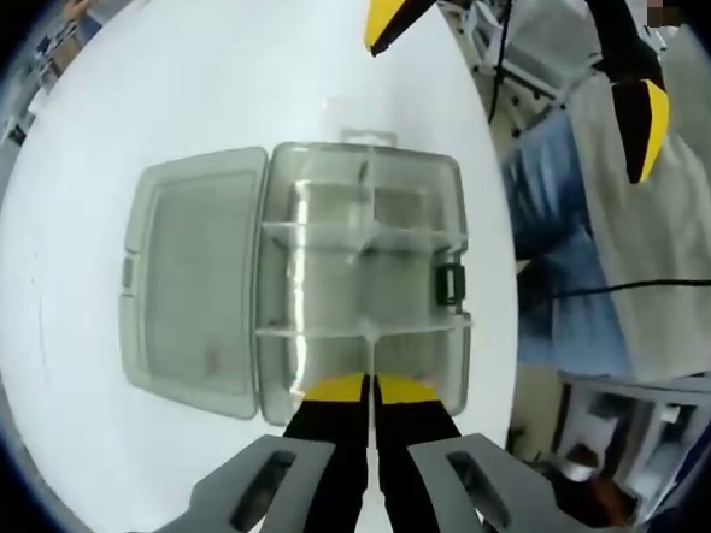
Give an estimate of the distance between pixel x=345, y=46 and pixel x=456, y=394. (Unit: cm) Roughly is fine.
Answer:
approximately 35 centimetres
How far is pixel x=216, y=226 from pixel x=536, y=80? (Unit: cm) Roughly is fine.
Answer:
approximately 140 centimetres
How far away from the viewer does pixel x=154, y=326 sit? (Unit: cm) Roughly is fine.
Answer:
approximately 14 centimetres
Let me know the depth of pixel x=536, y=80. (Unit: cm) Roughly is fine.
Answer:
approximately 73 centimetres
